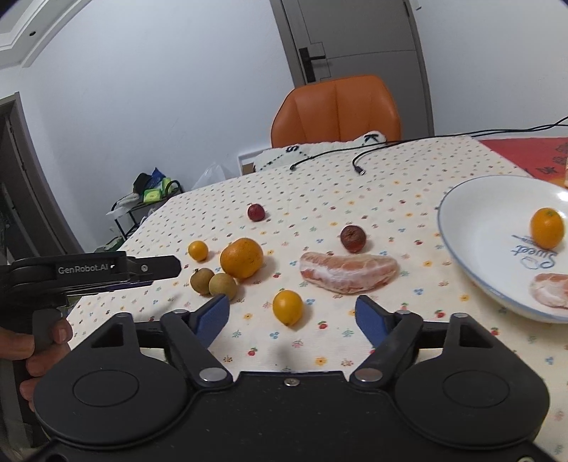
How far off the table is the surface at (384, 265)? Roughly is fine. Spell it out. seventeen millimetres
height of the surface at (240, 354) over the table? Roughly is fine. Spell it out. zero millimetres
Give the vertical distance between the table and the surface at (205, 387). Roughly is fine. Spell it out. one hundred eleven millimetres
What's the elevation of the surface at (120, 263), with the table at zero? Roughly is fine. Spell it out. ninety-seven millimetres
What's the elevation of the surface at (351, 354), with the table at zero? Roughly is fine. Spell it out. zero millimetres
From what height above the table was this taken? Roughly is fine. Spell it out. one hundred sixty-one millimetres
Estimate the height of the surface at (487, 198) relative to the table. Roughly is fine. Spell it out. twenty-four millimetres
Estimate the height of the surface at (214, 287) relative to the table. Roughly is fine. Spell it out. eighteen millimetres
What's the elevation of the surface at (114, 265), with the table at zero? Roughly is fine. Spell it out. ninety-nine millimetres
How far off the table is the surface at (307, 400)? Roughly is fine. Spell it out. one hundred six millimetres
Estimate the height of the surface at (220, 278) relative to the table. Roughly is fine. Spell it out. twenty-two millimetres
